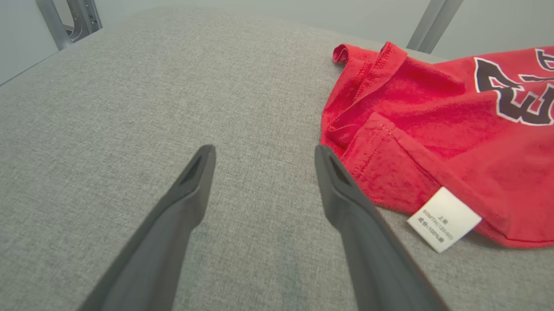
### Please check if the white care label's width goes beyond 20 mm.
[1] No
[2] Yes
2

### Any idea how far the metal strip @ (x=430, y=27) is from the garment @ (x=463, y=125)?
[1] 993 mm
[2] 543 mm
2

### Which object has the greater depth, the white care label or the metal strip @ (x=430, y=27)?
[1] the white care label
[2] the metal strip
2

### How far back from the lens is the garment?
[1] 385 mm
[2] 50 mm
[3] 195 mm
[4] 99 mm
3

